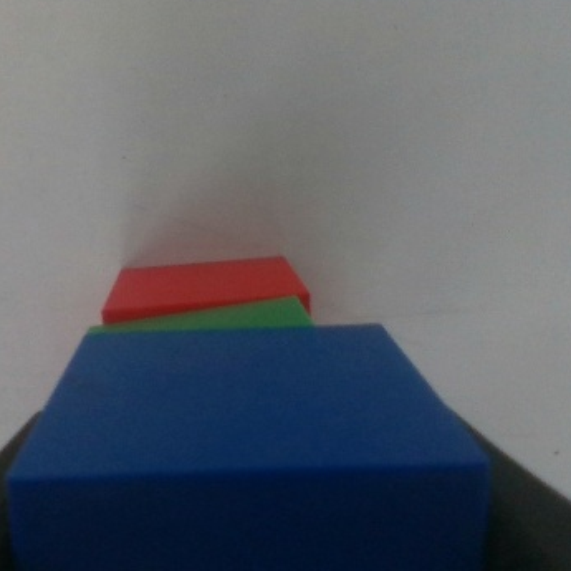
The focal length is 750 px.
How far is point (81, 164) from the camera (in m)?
0.223
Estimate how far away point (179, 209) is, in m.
0.228
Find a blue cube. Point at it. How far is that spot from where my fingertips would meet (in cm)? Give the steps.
Where the fingertips would meet: at (248, 468), depth ≈ 11.9 cm
Blue cube: at (254, 447), depth ≈ 10.4 cm
Ahead = object depth - fingertip depth = 10.4 - 11.9 = -1.5 cm
Right of the fingertips ≈ 0.0 cm
Down from the fingertips ≈ -0.7 cm
Total distance = sqrt(ahead^2 + right^2 + down^2) = sqrt((-1.5)^2 + 0.0^2 + (-0.7)^2) = 1.7 cm
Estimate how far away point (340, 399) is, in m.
0.122
